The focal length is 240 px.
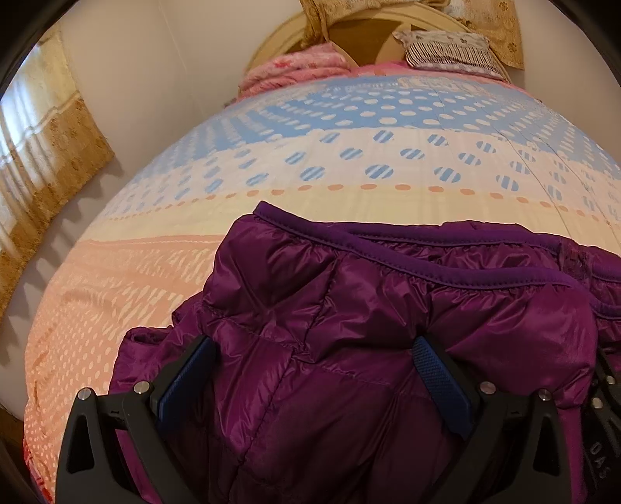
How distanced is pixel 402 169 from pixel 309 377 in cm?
21.1

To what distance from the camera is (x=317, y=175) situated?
0.24m

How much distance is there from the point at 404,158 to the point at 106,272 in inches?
16.18

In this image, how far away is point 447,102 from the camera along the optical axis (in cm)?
35.9

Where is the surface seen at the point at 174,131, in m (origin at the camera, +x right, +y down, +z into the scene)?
(-1.115, -1.101, 1.472)

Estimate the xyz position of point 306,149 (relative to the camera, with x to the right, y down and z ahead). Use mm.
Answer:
(-8, -156, 291)

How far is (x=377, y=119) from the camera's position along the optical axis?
1.057 feet

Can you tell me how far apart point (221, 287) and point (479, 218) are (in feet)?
0.62

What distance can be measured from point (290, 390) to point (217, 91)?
2.18 meters

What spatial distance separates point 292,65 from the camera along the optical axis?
2.847ft

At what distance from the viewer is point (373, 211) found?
0.18m

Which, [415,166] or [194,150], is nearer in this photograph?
[415,166]

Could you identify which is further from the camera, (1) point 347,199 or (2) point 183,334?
(1) point 347,199

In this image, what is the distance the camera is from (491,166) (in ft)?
0.63

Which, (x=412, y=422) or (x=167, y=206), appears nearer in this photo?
(x=412, y=422)

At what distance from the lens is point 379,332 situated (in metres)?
0.10

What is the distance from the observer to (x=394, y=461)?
0.216 feet

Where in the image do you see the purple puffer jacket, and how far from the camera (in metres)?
[349,330], 0.099 metres
